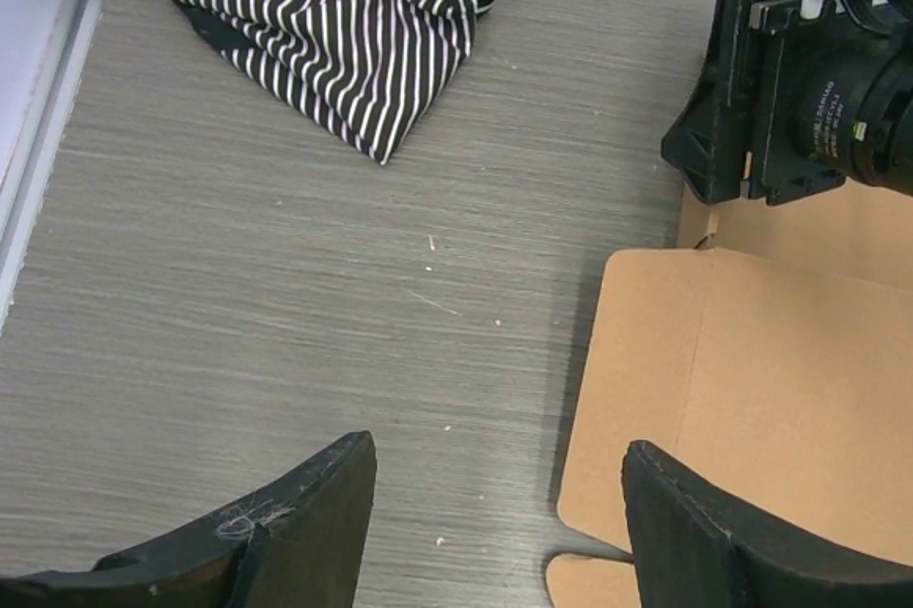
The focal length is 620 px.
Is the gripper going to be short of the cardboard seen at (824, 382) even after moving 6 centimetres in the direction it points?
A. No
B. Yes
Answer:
B
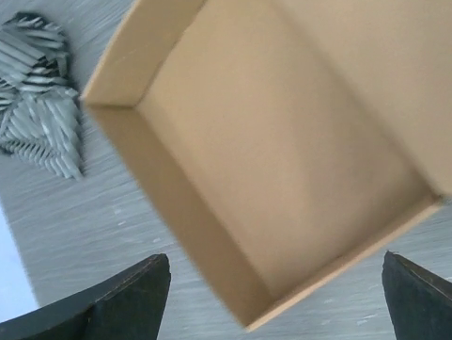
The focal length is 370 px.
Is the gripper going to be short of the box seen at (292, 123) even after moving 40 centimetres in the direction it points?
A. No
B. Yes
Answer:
A
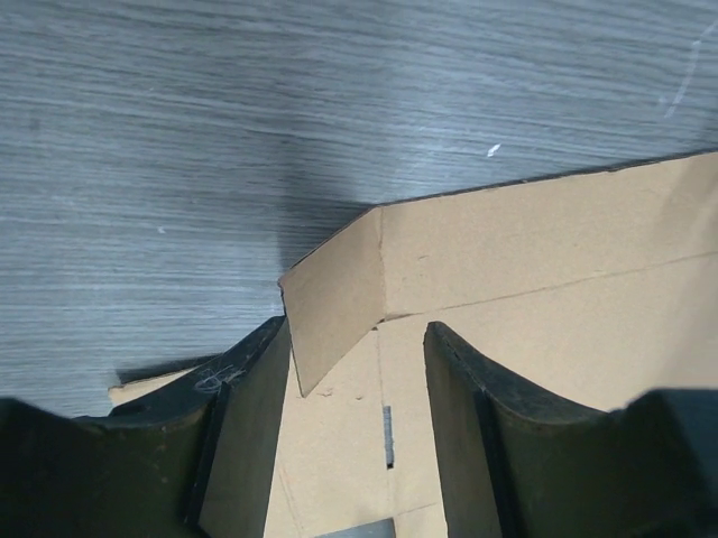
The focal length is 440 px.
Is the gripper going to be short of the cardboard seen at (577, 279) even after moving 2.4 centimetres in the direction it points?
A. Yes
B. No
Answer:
A
